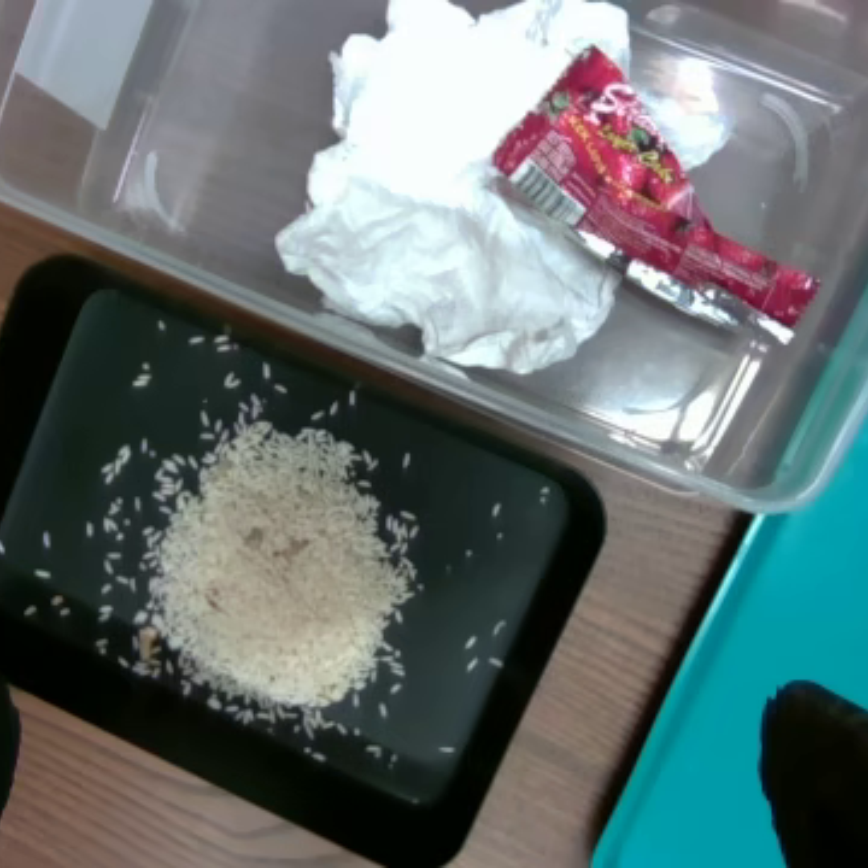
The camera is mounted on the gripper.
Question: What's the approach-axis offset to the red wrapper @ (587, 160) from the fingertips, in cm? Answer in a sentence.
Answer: Depth-wise, along the approach, the red wrapper @ (587, 160) lies in front of the fingers by 25.9 cm.

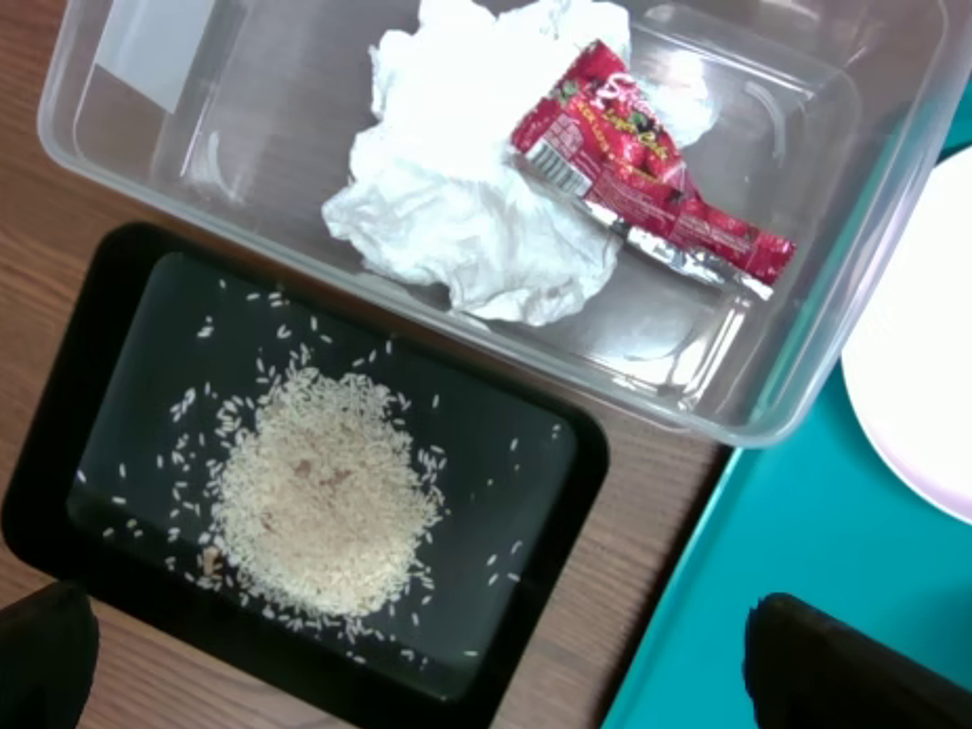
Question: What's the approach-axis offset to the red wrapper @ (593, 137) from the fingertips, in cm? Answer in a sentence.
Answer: Depth-wise, along the approach, the red wrapper @ (593, 137) lies in front of the fingers by 26.0 cm.

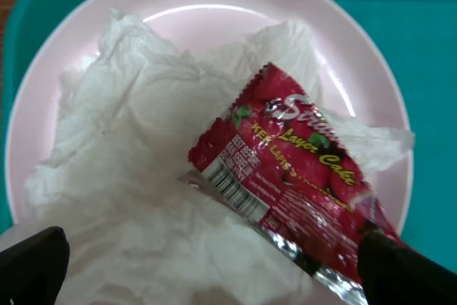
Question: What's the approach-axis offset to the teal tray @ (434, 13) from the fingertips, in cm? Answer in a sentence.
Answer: Depth-wise, along the approach, the teal tray @ (434, 13) lies in front of the fingers by 10.1 cm.

